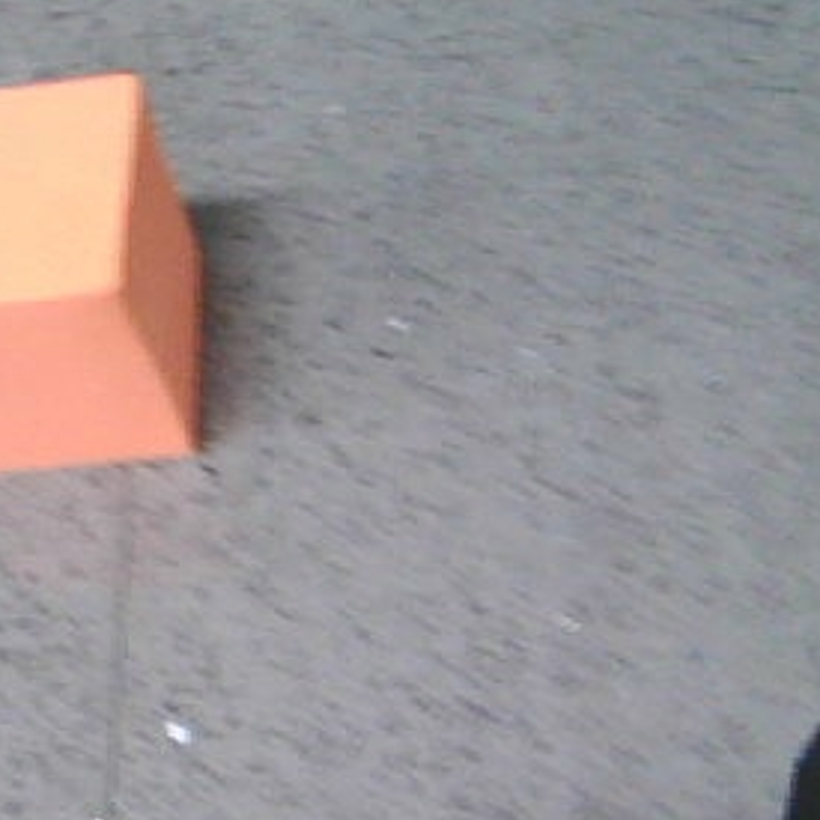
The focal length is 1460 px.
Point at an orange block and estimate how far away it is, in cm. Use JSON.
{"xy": [19, 290], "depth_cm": 29.0}
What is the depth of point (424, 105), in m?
0.384
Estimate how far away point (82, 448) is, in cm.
33.5
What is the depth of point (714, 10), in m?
0.386
